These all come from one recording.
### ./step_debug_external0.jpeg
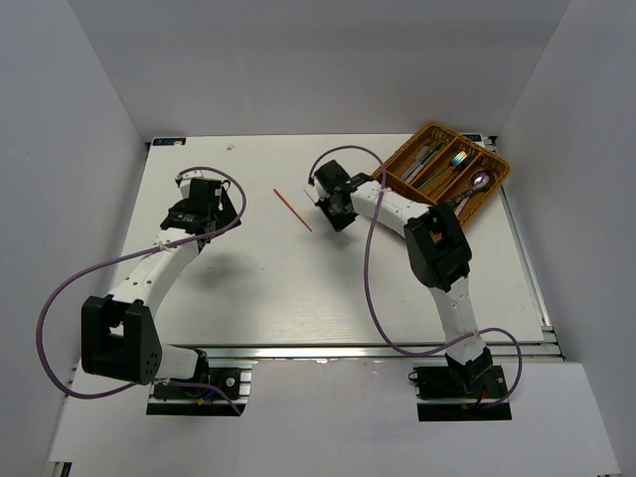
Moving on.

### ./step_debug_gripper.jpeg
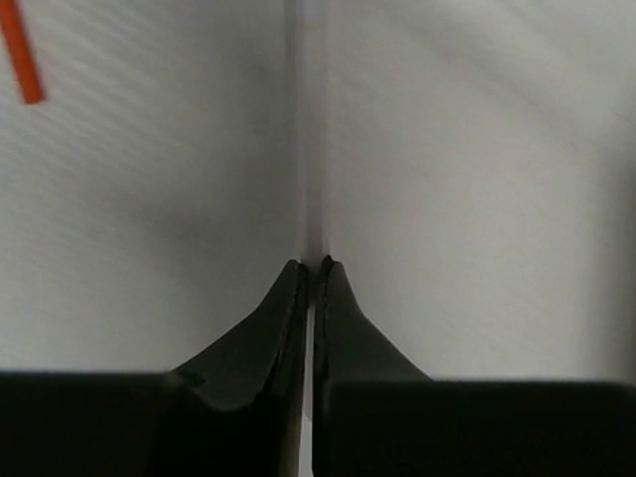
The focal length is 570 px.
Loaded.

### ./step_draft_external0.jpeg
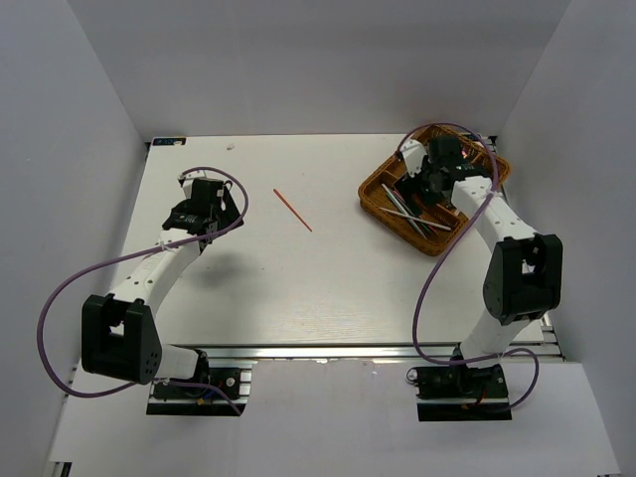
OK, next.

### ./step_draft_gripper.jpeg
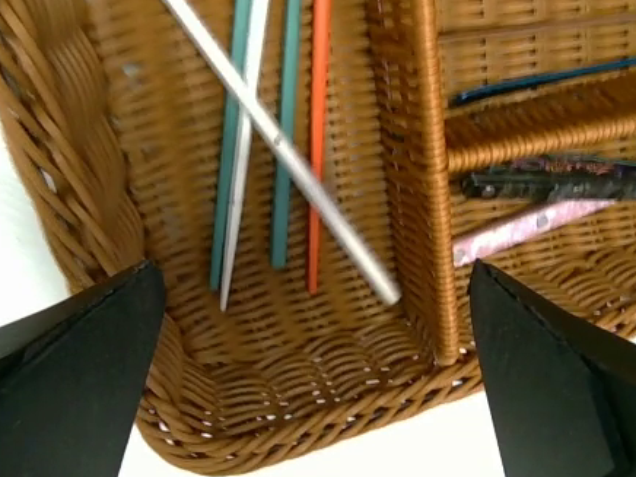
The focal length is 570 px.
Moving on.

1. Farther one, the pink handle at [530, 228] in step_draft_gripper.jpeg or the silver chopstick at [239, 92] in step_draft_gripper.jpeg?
pink handle
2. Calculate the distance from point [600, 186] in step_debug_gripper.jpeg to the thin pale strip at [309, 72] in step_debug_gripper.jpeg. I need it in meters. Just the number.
0.085
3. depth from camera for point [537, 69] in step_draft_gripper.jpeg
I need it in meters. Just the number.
0.256
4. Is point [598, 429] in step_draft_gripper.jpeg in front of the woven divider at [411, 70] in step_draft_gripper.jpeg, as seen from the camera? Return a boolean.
true
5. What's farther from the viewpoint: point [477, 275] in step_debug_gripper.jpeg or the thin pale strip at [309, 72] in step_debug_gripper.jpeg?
point [477, 275] in step_debug_gripper.jpeg
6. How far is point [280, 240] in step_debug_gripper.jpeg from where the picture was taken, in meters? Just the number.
0.155
